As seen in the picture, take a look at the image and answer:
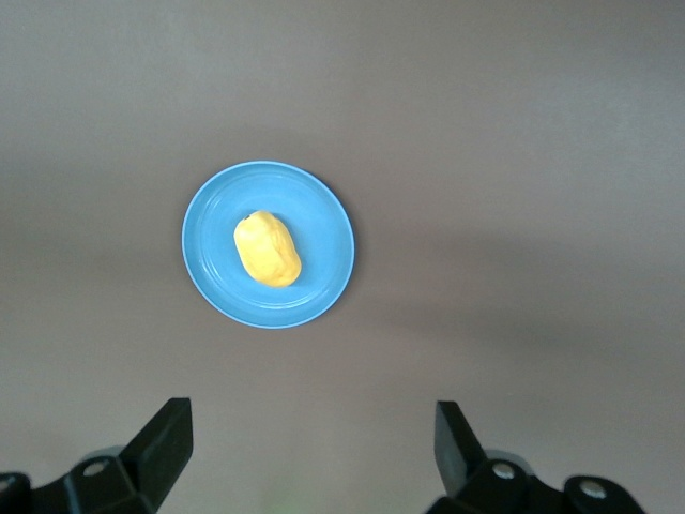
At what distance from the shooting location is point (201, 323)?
52.9 cm

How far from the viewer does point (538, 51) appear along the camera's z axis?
427 mm

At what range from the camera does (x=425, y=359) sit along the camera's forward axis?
0.527 meters

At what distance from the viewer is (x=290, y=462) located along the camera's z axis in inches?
22.89

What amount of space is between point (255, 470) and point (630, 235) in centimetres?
57.7

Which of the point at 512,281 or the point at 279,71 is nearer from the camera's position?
the point at 279,71

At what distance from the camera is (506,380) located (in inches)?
20.83

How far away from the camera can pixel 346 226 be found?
1.522 feet

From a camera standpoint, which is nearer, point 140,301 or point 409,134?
point 409,134

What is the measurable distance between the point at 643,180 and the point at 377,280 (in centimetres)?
31.8

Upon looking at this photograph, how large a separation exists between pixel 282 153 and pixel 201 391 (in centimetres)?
33.4

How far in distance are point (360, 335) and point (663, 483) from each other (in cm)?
46.1

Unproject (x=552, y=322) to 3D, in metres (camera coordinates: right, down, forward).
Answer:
(0.255, 0.079, 0.506)

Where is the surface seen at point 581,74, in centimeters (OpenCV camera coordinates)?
(24.8, -19.3, 43.1)

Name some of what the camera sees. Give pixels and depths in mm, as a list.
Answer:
- potato (268,248): 443 mm

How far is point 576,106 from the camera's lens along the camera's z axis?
0.439m

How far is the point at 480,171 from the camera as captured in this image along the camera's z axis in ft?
1.518
